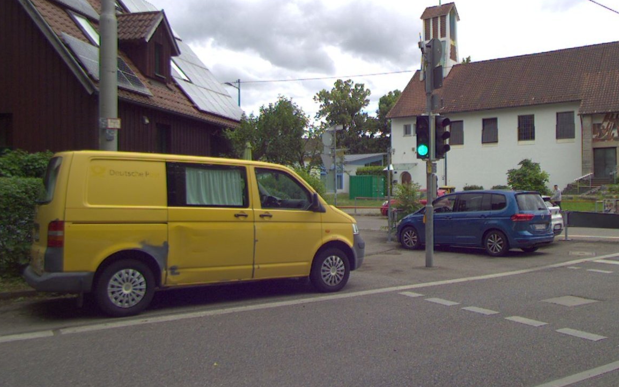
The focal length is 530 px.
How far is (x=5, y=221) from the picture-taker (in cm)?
842

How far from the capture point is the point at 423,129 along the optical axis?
10.6 m

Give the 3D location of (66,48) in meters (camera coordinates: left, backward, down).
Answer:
(6.01, -13.59, -3.48)

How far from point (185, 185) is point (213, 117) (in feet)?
41.5

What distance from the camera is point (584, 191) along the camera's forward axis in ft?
103

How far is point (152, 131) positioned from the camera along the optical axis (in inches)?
664

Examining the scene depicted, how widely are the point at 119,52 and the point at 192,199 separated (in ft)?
36.6

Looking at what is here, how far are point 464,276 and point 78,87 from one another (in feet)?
34.6

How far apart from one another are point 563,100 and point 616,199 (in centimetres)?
1905

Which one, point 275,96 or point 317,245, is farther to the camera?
point 275,96

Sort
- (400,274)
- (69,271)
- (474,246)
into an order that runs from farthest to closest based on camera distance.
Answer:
(474,246) > (400,274) > (69,271)

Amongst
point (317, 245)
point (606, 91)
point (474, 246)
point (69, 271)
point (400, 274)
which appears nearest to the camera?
point (69, 271)

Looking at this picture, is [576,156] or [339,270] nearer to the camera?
[339,270]

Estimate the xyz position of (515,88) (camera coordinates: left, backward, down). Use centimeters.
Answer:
(-1849, -4596, -900)

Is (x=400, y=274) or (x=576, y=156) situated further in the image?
(x=576, y=156)

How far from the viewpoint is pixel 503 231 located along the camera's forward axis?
1246cm

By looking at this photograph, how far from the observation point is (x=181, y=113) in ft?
57.4

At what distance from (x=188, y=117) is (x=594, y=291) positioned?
14.0m

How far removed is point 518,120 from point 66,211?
44.9 meters

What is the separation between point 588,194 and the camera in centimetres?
3087

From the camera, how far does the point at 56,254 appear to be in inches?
243

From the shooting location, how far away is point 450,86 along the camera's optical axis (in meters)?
51.1

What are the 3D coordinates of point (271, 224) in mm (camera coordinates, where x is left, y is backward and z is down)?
(535, -7605, 425)
